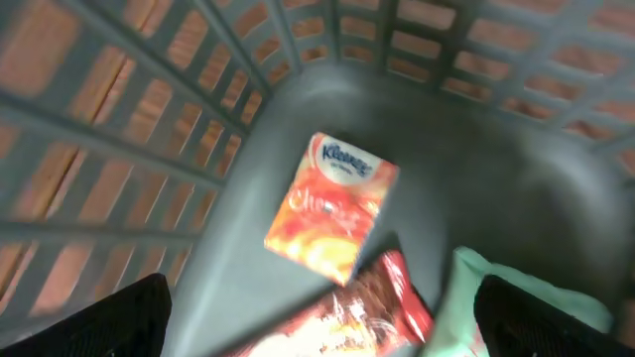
how far left right up down to get on the basket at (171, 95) -> Shift it 62mm left and 44mm up.
Distance from the jaw tips to the basket along the approach axis? -> About 66mm.
